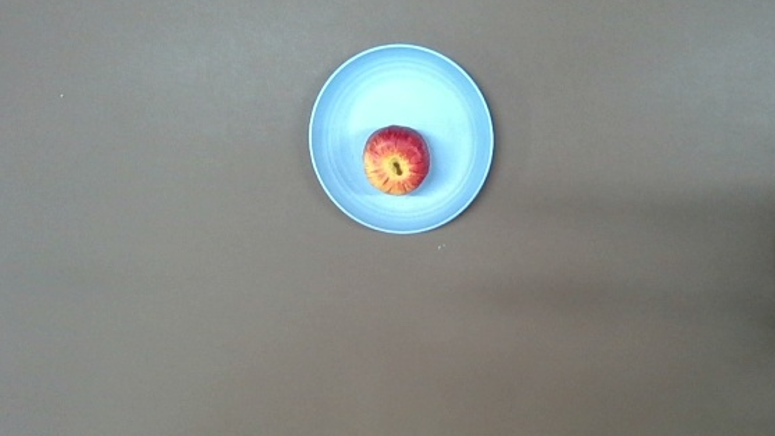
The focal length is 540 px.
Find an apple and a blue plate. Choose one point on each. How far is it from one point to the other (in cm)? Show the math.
Apple: pixel (397, 155), depth: about 54.7 cm
Blue plate: pixel (404, 85), depth: about 58.3 cm
Gap across the image: about 8.4 cm
Depth gap = 58.3 - 54.7 = 3.6 cm
Distance = sqrt(gap across the image^2 + depth gap^2) = sqrt(8.4^2 + 3.6^2) = 9.1 cm
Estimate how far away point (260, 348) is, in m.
0.684
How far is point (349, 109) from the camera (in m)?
0.592
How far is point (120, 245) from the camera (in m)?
0.649
